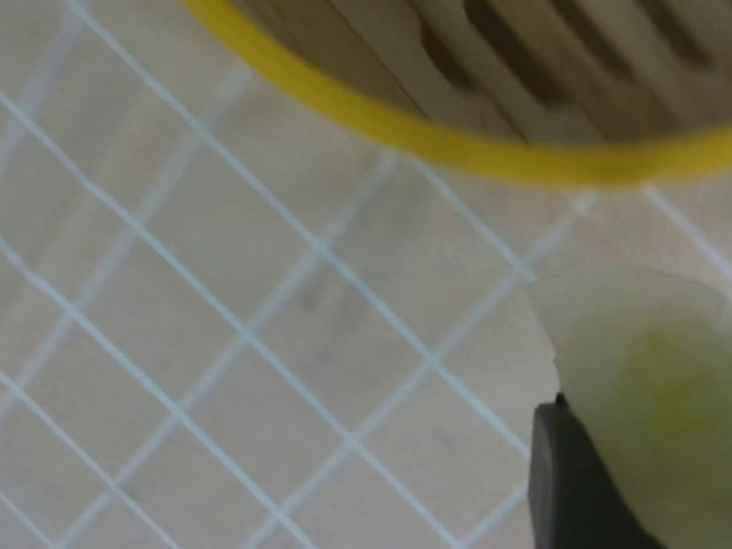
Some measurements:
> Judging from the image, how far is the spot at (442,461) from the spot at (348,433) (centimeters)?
3.3 cm
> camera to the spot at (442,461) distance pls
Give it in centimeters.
23.0 cm
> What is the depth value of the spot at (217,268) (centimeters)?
23.5 cm
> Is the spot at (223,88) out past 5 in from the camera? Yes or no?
Yes
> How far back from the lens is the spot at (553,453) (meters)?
0.092 m
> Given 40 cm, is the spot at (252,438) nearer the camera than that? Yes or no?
Yes
